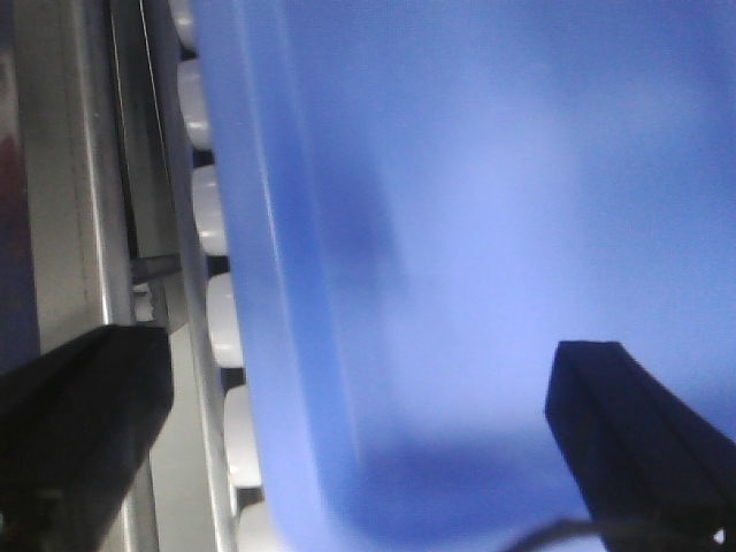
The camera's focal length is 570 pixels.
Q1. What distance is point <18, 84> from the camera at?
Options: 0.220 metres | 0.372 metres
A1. 0.220 metres

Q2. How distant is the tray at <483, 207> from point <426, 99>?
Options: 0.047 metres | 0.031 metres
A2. 0.047 metres

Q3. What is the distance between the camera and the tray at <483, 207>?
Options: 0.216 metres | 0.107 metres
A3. 0.216 metres

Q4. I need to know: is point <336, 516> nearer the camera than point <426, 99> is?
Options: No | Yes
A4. Yes

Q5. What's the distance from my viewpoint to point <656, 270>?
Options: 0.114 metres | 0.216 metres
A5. 0.216 metres

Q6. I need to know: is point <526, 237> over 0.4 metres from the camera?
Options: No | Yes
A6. No

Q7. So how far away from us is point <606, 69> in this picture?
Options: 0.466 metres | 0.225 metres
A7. 0.225 metres

